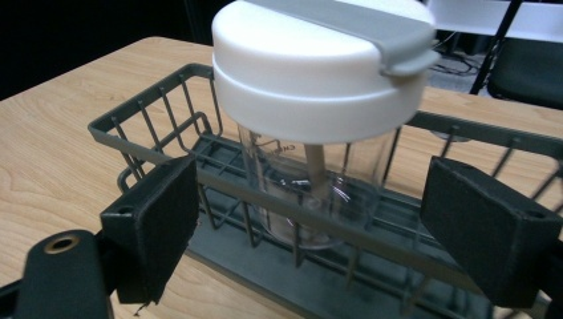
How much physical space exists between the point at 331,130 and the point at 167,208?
54mm

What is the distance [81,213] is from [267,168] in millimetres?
212

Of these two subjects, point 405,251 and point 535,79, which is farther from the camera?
point 535,79

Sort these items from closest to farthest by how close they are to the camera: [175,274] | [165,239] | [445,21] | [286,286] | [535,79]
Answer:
[165,239]
[286,286]
[175,274]
[535,79]
[445,21]

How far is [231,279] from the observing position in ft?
0.65

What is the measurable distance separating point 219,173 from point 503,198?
0.20 metres

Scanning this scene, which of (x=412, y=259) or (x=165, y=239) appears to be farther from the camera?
(x=412, y=259)

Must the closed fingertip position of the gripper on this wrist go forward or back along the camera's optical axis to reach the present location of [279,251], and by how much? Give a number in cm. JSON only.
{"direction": "forward", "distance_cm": 7.6}

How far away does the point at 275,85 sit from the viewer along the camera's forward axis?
0.09 metres

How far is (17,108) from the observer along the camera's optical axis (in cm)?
38.0

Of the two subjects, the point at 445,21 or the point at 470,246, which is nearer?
the point at 470,246

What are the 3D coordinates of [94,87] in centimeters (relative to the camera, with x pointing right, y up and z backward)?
(-26.9, 10.6, -41.5)

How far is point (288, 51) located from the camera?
0.277 ft

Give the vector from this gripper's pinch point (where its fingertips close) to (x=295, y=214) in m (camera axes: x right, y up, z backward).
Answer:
(-0.003, -0.013, -0.003)

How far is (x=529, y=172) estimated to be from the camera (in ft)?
0.85

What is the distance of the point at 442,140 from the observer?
29.5cm

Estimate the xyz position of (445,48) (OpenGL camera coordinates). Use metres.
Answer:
(0.992, 0.671, -1.718)

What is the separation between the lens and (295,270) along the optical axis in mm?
181

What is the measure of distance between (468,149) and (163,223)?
0.30 m

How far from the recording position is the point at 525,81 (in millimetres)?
681

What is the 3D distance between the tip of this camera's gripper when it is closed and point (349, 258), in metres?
0.09

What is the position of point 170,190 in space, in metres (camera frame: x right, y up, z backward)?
(-0.029, -0.008, -0.075)

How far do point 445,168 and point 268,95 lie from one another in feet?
0.18

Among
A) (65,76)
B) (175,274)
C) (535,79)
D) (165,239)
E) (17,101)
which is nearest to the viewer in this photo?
(165,239)

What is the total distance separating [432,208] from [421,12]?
2.66 inches

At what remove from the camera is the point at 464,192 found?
0.07 meters

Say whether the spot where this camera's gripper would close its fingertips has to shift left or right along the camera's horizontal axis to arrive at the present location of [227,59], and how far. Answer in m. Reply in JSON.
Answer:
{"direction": "left", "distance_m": 0.027}
